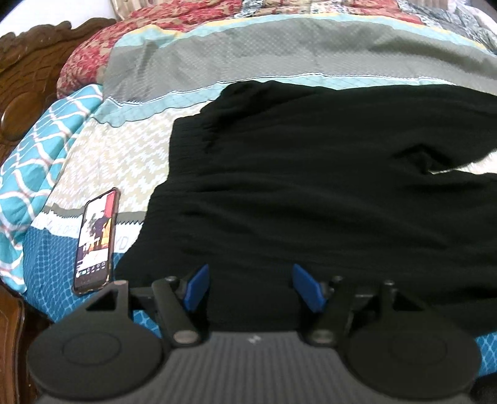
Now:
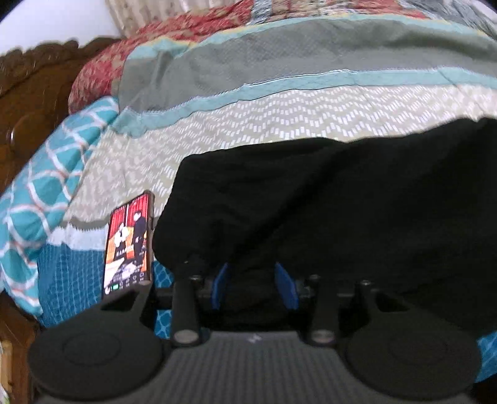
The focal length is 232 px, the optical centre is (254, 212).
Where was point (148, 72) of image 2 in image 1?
[133, 61]
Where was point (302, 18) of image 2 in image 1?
[288, 15]
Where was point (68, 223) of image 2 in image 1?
[50, 209]
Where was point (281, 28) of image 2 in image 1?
[264, 24]
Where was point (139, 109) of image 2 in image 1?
[120, 99]
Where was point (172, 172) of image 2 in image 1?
[137, 172]
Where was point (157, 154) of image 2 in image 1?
[129, 149]
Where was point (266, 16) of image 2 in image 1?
[256, 8]
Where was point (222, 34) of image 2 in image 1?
[207, 26]
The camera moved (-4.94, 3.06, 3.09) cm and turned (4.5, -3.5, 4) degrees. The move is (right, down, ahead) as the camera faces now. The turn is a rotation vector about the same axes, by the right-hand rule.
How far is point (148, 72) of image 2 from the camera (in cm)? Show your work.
In image 1: (133, 61)
Lens distortion: too large to triangulate
Depth by eye: about 55.0 cm
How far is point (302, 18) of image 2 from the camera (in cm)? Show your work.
In image 1: (288, 15)
Lens distortion: too large to triangulate
Depth by eye: about 44.9 cm
